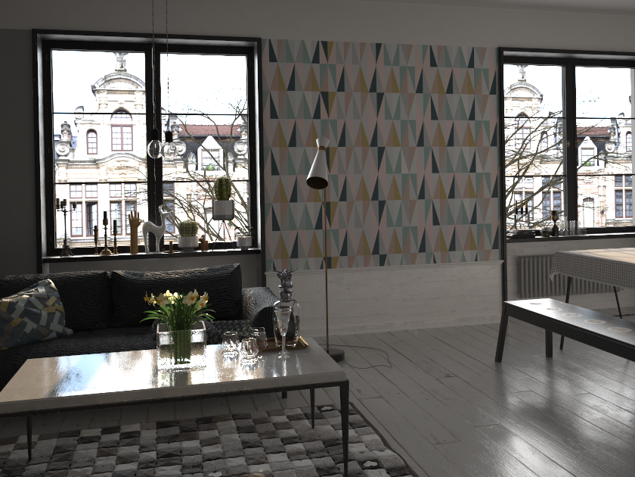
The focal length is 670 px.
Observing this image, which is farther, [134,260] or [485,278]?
[485,278]

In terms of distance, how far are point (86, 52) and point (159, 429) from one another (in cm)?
3423

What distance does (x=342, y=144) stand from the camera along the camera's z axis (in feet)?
19.5

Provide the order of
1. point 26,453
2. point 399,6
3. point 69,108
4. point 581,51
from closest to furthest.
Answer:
point 26,453 < point 399,6 < point 581,51 < point 69,108

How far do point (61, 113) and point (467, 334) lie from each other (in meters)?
3.97

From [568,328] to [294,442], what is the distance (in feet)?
6.03

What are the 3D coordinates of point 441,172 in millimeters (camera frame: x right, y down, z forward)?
(1162, -617, 6182)

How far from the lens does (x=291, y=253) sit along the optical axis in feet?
19.4

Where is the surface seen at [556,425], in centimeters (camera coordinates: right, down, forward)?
(131, 102, 369)

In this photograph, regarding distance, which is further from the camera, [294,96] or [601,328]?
[294,96]

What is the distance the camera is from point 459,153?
6206 mm

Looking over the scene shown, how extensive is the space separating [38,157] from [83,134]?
31.2 m

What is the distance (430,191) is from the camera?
6.17 metres

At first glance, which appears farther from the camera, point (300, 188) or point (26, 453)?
point (300, 188)

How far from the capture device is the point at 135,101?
115 feet

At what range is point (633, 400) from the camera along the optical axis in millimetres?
4062

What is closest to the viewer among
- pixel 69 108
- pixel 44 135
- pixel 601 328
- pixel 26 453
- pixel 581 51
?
pixel 26 453

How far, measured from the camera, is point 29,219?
5.44 meters

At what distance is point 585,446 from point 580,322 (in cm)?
94

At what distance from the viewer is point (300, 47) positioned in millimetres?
5814

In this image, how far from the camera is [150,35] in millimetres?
5497

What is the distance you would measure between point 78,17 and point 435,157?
3309 millimetres

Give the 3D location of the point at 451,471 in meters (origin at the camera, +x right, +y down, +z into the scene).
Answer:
(0.62, 1.07, 3.15)
